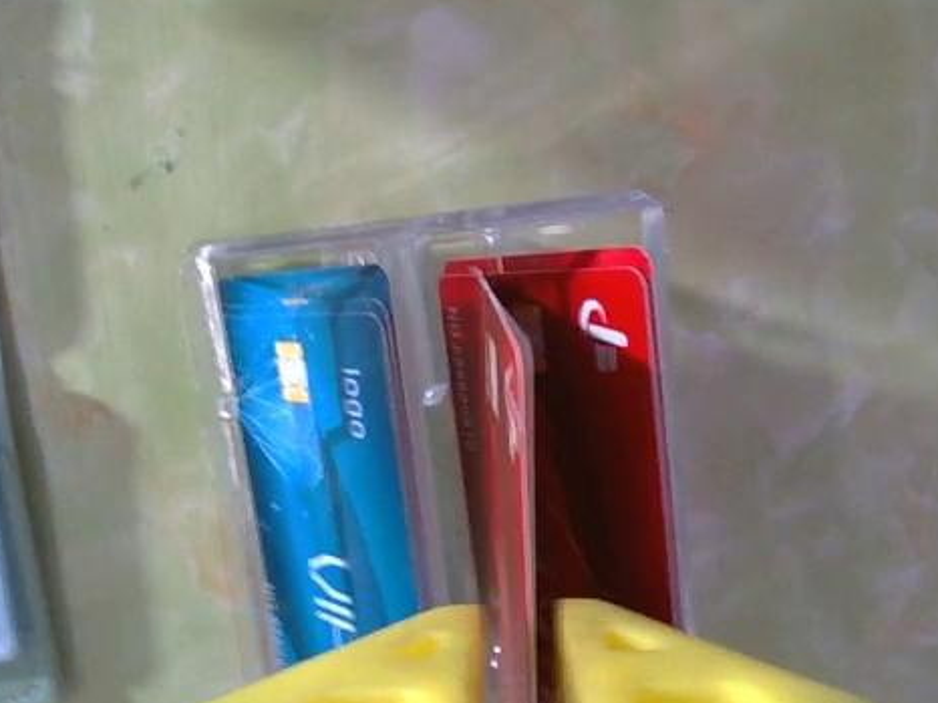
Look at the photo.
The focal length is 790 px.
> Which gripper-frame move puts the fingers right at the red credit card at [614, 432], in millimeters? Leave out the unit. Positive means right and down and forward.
[12, -17, 19]
